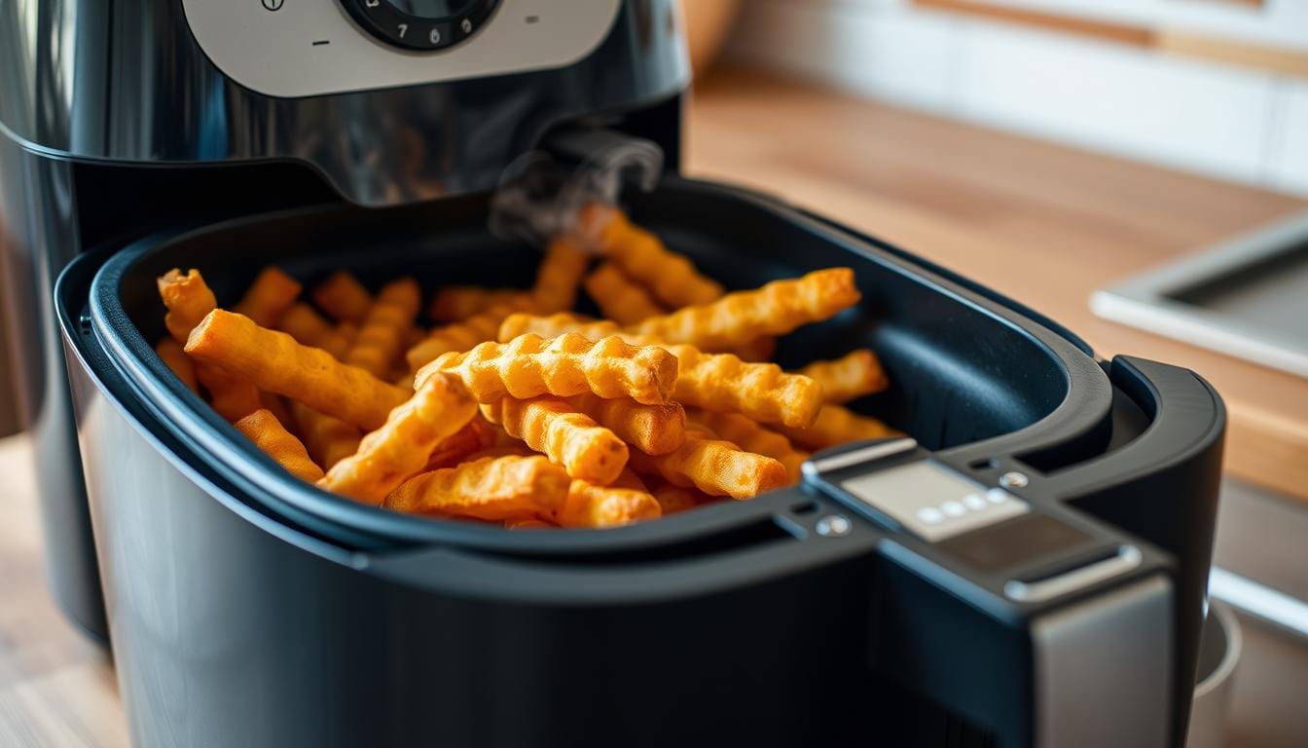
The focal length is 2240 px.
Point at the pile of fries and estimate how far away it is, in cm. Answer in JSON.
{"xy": [527, 383], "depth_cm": 54.2}
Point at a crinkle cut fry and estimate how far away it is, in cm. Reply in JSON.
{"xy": [563, 368], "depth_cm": 54.0}
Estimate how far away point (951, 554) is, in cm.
45.2
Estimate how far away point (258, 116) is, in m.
0.628
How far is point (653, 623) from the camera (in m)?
0.441
